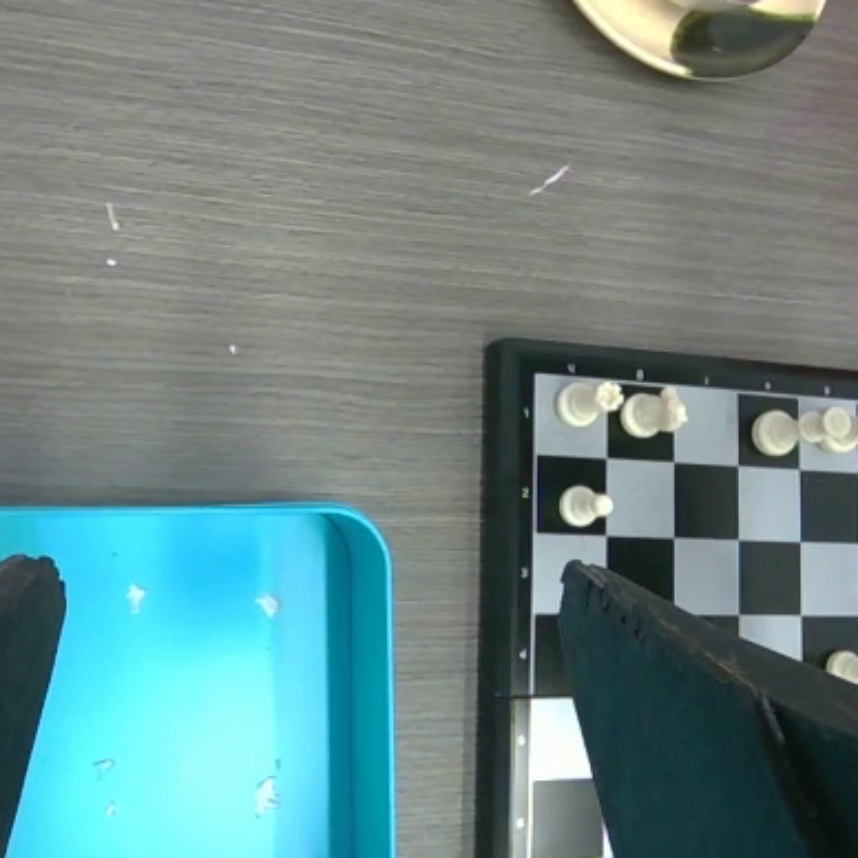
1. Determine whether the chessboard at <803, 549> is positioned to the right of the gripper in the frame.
yep
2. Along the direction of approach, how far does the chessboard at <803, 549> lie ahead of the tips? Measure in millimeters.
130 mm
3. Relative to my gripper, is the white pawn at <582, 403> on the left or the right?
right
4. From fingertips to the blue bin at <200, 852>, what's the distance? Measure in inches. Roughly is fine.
8 in
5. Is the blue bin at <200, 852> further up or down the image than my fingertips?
down
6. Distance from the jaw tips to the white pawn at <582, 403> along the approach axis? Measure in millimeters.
162 mm
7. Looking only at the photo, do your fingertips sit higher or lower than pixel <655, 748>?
higher
